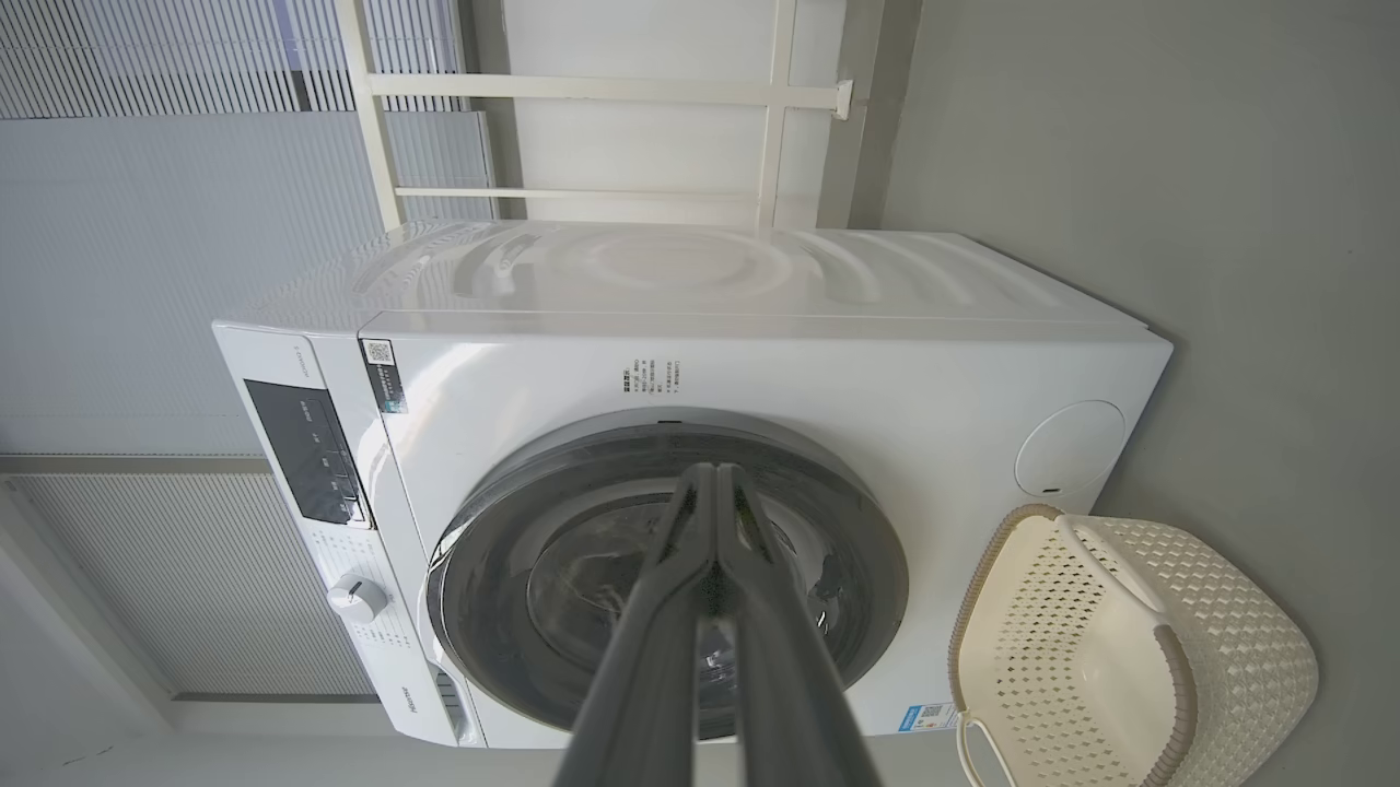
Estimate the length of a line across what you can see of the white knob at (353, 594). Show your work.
True span ≈ 4.9 cm
Opposite edges: (338, 579), (375, 616)
Apparent span = √((375 − 338)² + (616 − 579)²) = 52 px
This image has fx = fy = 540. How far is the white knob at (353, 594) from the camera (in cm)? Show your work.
Distance = focal length × true span / apparent span = 540 × 4.9 / 52 = 50.9 cm
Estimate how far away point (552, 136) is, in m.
0.90
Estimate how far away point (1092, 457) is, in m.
0.46
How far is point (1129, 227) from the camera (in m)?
0.47
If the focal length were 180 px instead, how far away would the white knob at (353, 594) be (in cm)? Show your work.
Distance = focal length × true span / apparent span = 180 × 4.9 / 52 = 17.0 cm
